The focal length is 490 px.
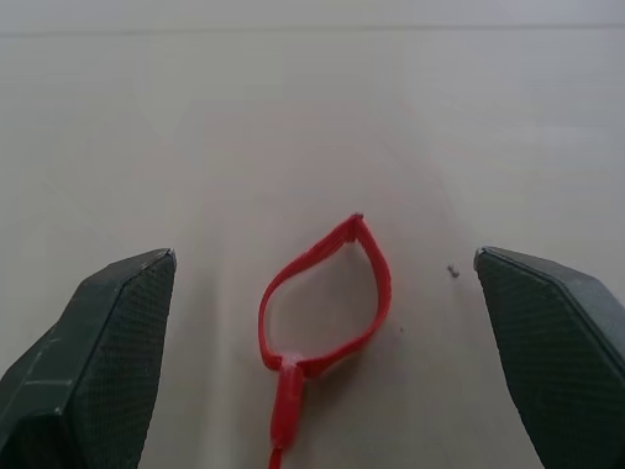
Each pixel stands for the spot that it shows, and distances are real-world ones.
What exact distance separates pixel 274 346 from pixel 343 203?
4.5cm

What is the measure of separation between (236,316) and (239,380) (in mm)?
16

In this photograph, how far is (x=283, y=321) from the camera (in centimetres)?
11.6

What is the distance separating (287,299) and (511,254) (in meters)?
0.051

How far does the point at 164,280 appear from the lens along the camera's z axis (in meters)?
0.100

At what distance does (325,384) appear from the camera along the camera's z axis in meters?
0.106

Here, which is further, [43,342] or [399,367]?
[399,367]

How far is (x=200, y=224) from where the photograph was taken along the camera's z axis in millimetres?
130

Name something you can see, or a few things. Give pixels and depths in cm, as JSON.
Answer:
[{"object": "red keychain", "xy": [321, 300], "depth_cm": 11.9}]

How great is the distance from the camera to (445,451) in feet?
0.308

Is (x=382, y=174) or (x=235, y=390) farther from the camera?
(x=382, y=174)

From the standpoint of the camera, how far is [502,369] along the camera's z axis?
103 mm

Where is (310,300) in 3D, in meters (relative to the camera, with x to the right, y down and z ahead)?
(-0.001, 0.016, 0.119)

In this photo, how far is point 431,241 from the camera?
0.127m

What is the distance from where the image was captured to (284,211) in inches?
5.24

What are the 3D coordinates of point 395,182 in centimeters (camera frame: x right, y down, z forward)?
(2.3, -1.5, 14.0)

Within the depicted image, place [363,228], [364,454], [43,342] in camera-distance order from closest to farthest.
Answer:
[43,342] → [364,454] → [363,228]

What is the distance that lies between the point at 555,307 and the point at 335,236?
6.1 centimetres
